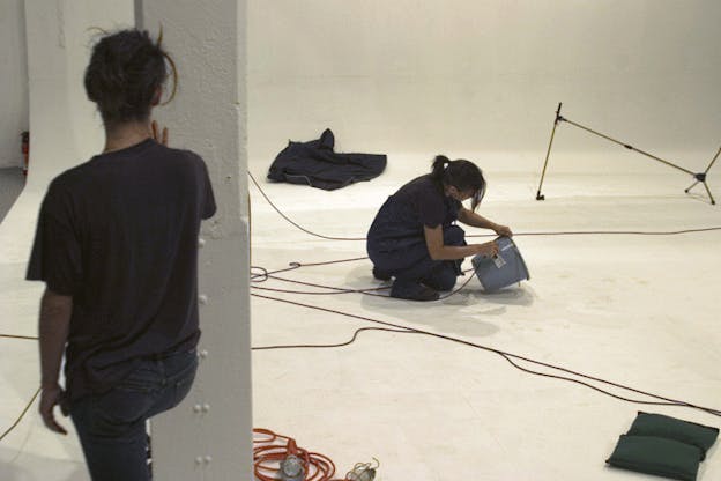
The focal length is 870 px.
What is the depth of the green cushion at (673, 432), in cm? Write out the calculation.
Edges: (633, 420), (715, 441)
Actual size ~ 28.7 cm
Size in pixels = sqrt((715 - 633)**2 + (441 - 420)**2) = 85 px
Depth = focal length * actual size / size in pixels = 870 * 28.7 / 85 = 293.8 cm
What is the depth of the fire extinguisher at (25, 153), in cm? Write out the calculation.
Edges: (25, 130), (26, 176)
Actual size ~ 35.1 cm
Size in pixels = sqrt((26 - 25)**2 + (176 - 130)**2) = 46 px
Depth = focal length * actual size / size in pixels = 870 * 35.1 / 46 = 663.8 cm
